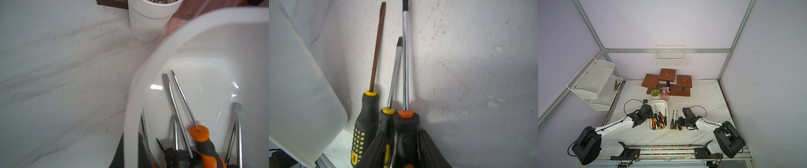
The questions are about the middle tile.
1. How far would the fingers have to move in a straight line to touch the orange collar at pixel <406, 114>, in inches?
1.0 in in a straight line.
